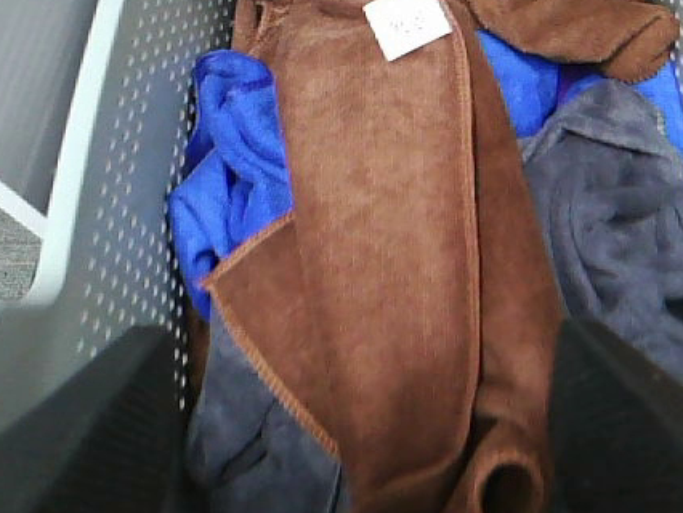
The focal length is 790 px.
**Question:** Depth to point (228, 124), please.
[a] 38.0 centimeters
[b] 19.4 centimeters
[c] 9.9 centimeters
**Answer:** a

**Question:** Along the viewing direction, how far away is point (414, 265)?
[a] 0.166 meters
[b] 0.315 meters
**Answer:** b

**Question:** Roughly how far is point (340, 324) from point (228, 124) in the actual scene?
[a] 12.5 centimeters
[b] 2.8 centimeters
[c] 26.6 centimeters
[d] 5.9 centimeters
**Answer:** a

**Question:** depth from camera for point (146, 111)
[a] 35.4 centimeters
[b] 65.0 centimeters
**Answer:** a

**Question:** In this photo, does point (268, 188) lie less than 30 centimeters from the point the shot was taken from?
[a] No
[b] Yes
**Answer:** a

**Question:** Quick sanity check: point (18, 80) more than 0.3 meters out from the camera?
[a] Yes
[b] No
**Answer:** a

